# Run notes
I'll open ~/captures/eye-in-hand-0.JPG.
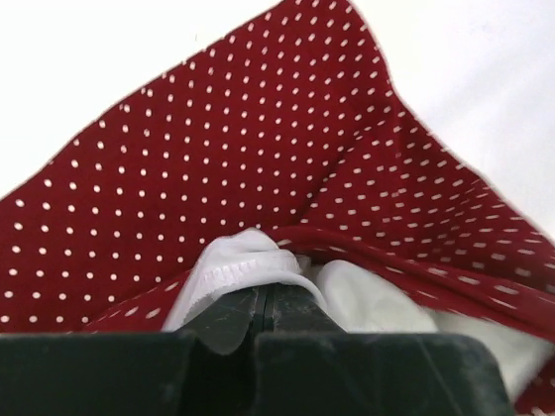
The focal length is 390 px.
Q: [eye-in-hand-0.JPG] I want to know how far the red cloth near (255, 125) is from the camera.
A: About 24.8 centimeters.
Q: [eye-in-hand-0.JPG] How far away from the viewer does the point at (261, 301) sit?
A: About 9.6 centimeters from the camera.
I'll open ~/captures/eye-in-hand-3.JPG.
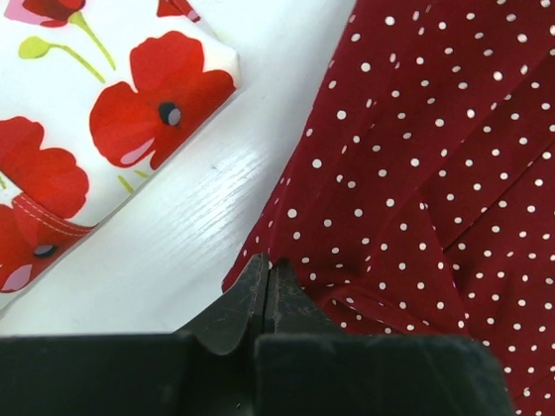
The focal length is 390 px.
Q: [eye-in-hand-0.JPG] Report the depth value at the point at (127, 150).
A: I'd say 22.2 centimeters.
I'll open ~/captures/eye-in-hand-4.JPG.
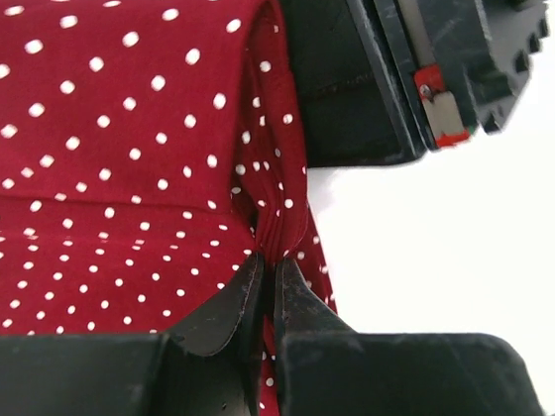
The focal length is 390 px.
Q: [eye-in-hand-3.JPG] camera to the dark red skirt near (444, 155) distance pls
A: Approximately 17.4 centimeters.
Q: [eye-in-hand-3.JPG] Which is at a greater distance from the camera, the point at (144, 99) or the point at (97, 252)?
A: The point at (97, 252), it's more distant.
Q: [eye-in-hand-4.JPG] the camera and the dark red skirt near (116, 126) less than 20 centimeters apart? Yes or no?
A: yes
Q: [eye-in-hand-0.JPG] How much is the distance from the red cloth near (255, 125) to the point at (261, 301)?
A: The distance is about 17.0 centimeters.
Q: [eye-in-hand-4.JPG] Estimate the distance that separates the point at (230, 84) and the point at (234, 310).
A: That's roughly 6.2 centimeters.
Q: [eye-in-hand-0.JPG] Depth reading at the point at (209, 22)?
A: Depth: 25.5 centimeters.
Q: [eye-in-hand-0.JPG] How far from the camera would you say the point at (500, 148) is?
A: Looks like 32.2 centimeters.
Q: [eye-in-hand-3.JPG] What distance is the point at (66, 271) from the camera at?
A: It's roughly 21.4 centimeters from the lens.
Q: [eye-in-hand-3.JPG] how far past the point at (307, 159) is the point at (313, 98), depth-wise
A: 4.7 centimeters.
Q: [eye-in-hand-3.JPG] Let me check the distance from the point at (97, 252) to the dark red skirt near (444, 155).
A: Close to 18.4 centimeters.
